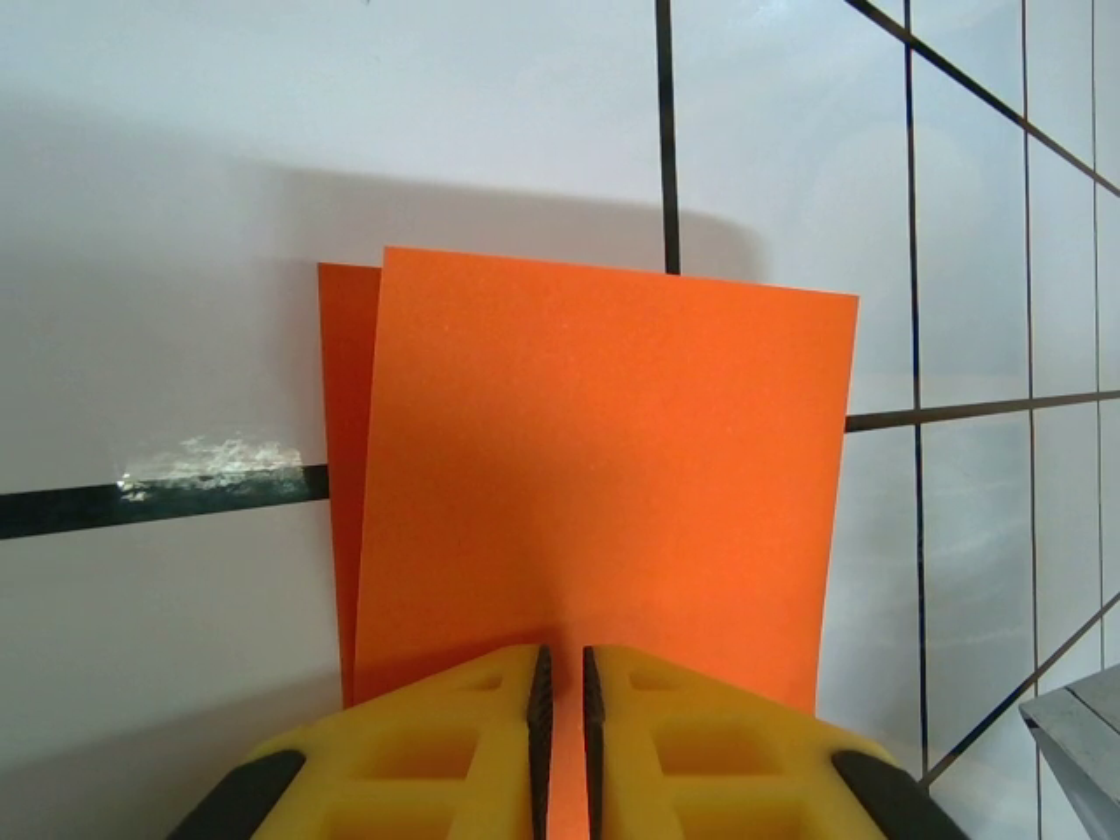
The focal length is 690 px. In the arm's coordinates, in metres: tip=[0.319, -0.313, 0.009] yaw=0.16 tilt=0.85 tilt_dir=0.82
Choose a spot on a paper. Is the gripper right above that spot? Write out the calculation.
Paper: at (595, 475)
Spot straight below the gripper: (561, 674)
Error right in the picture ≈ 0.003 m
Error up in the picture ≈ 0.027 m
Picture right, in the arm's axes = (cos(yaw), sin(yaw)) = (cos(0.16), sin(0.16)) = (0.987, 0.159)
Picture up, in the arm's axes = (-sin(yaw), cos(yaw)) = (-0.159, 0.987)
Move = error right * picture right + error up * picture up = 0.003 * (0.987, 0.159) + 0.027 * (-0.159, 0.987) = (-0.001, 0.027) m
Target = tip + move = (0.319, -0.313) + (-0.001, 0.027) = (0.318, -0.286) m
Distance to move = sqrt((-0.001)^2 + 0.027^2) = 0.027 m
Lined up (within 0.02 m)? 0.027 >= 0.02, so no
